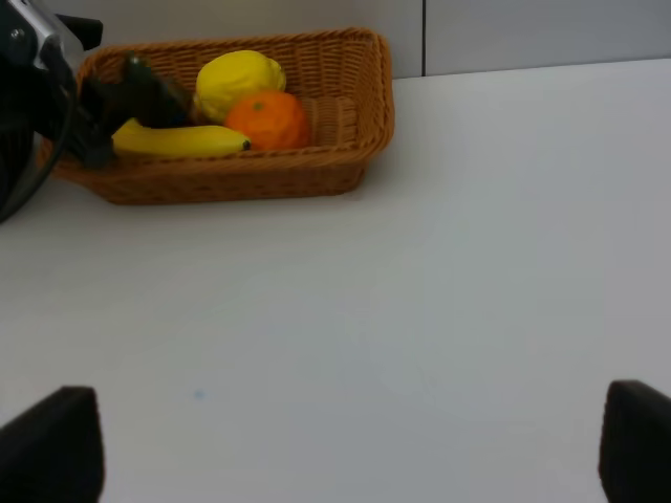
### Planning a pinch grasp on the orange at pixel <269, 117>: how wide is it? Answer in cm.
roughly 7.4 cm

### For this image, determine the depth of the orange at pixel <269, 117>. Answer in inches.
The camera is 20.9 in from the orange at pixel <269, 117>.

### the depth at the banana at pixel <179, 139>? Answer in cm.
It's 53.4 cm away.

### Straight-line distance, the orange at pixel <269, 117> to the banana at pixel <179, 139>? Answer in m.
Close to 0.078 m.

